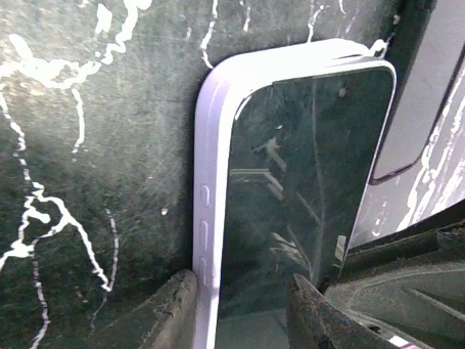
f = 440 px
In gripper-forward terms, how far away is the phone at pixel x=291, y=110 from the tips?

The phone at pixel x=291, y=110 is 0.8 inches ahead.

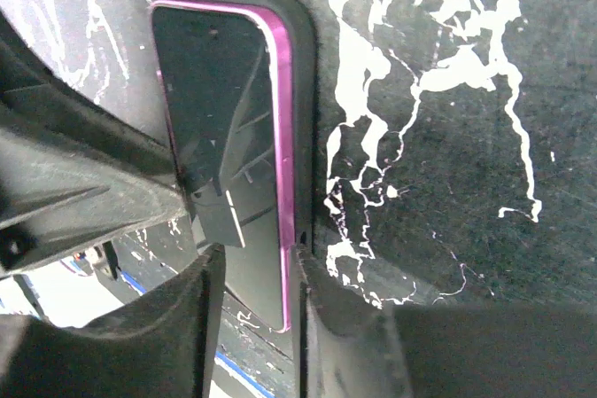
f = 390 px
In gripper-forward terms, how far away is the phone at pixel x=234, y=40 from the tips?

The phone at pixel x=234, y=40 is 1.5 inches ahead.

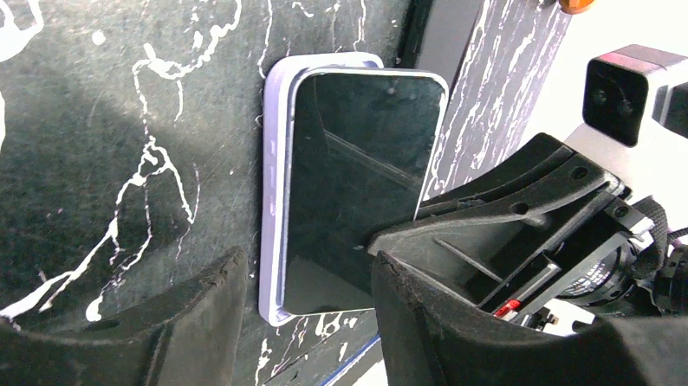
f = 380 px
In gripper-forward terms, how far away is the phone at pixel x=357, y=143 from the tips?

The phone at pixel x=357, y=143 is 2.0 inches ahead.

